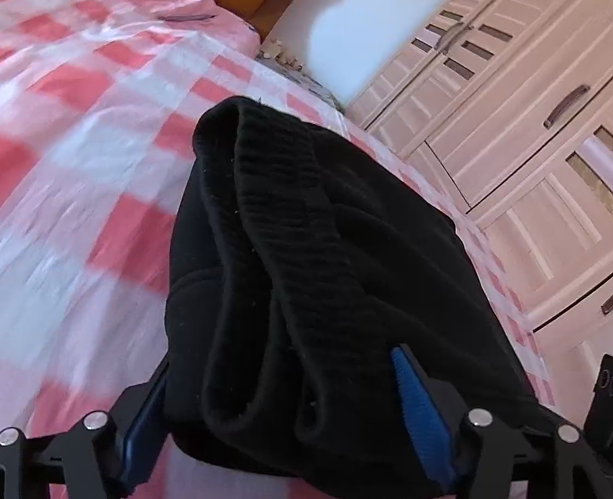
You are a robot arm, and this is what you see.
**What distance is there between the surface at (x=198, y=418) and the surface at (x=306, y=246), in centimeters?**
About 6.8cm

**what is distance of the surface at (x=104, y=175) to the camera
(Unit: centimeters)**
About 16.1cm

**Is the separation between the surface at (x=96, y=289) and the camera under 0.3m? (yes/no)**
Yes

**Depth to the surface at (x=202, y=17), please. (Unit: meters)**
About 0.899m

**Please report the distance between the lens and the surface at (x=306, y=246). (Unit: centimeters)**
About 11.7cm

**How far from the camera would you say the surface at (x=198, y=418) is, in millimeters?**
About 83mm

